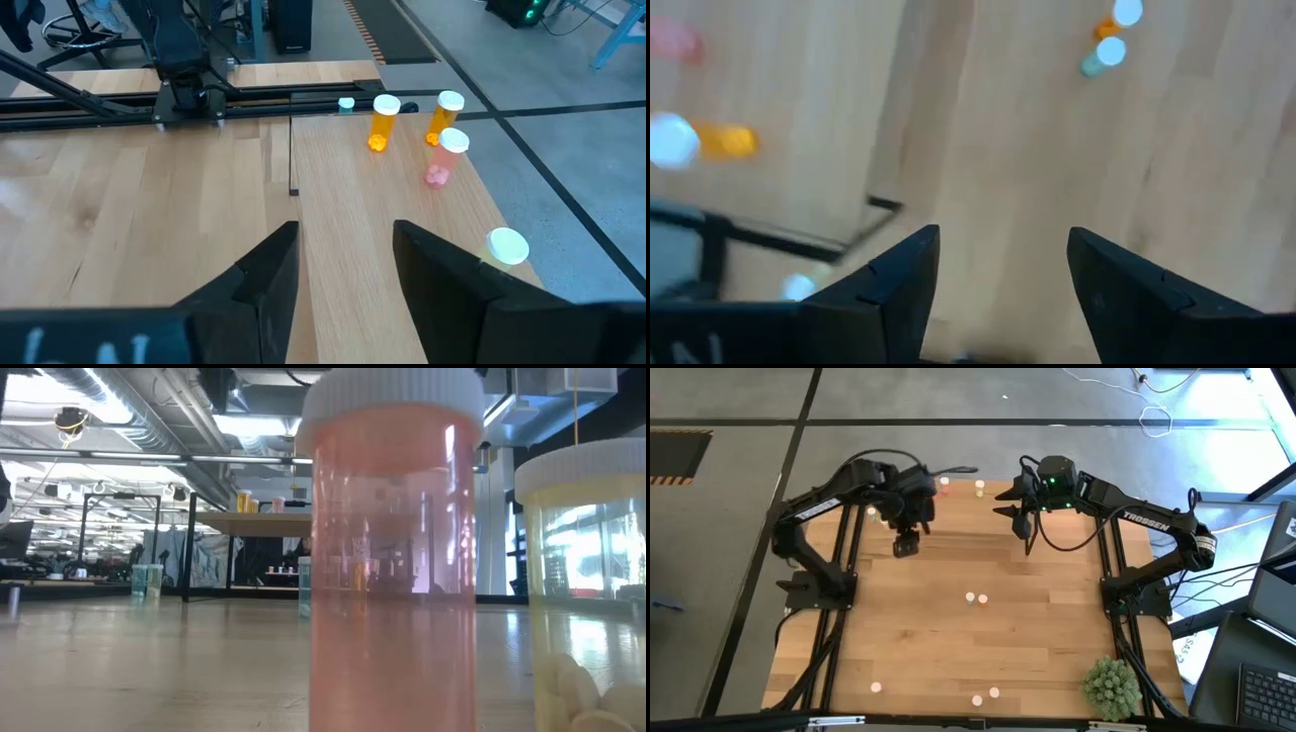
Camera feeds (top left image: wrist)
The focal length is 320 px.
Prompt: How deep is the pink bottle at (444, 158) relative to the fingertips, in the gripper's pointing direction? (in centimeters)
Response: 19.8 centimeters or so.

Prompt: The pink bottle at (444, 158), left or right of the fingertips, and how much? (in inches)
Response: Probably 4.2 inches to the right.

